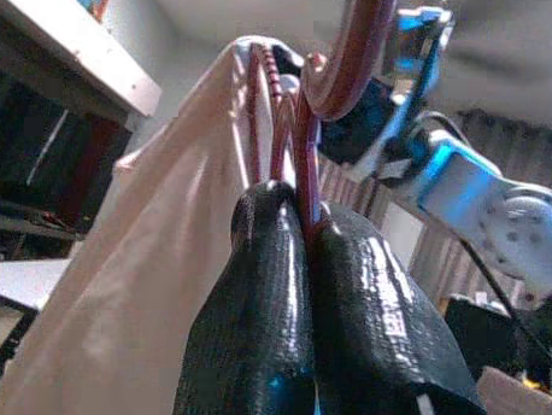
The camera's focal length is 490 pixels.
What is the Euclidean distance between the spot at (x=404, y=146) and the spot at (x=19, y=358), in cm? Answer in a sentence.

A straight line from the spot at (x=404, y=146) to the spot at (x=19, y=358) would be 25.9 centimeters long.

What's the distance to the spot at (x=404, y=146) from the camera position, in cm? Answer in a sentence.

The spot at (x=404, y=146) appears at a camera distance of 33.6 centimeters.

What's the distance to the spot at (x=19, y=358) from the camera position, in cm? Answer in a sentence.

The estimated depth of the spot at (x=19, y=358) from the camera is 19.9 centimeters.

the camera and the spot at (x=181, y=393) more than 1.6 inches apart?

yes

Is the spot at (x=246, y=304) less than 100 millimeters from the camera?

yes

